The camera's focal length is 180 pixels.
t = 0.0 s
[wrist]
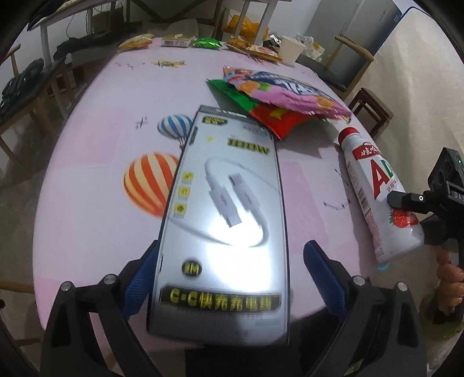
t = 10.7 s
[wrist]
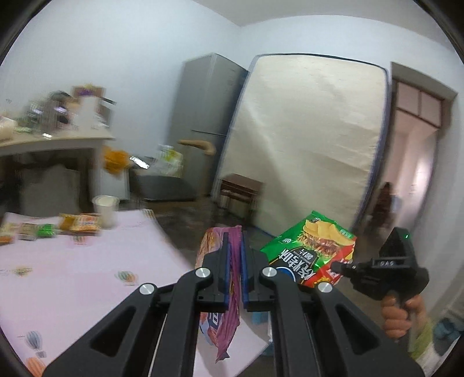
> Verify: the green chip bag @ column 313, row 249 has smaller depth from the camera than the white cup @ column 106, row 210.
yes
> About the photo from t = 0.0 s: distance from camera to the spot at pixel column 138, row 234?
4.5 inches
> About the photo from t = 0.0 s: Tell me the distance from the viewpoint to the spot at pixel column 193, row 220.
4.4 inches
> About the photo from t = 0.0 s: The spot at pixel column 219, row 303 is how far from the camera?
3.4 inches
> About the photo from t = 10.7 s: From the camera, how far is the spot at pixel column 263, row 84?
59.8 inches
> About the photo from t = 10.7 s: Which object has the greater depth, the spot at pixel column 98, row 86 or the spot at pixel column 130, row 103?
the spot at pixel column 130, row 103
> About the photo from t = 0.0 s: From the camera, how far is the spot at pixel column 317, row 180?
7.3 inches
